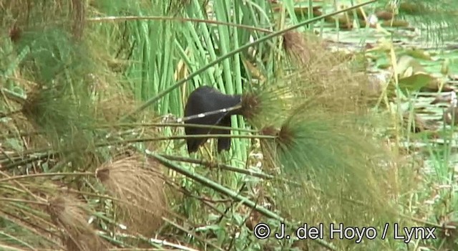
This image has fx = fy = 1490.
**What's the camera's distance to the dark bird @ (x=218, y=119), in m?**
The camera sees the dark bird @ (x=218, y=119) at a depth of 3.87 m.

**Straight-line distance, the spot at pixel (x=365, y=94) to the dark bird @ (x=218, y=119), in m?**
The Euclidean distance from the spot at pixel (x=365, y=94) to the dark bird @ (x=218, y=119) measures 0.39 m.

**Find the depth of the spot at pixel (x=309, y=51). Give it in m.**
The camera sees the spot at pixel (x=309, y=51) at a depth of 3.84 m.

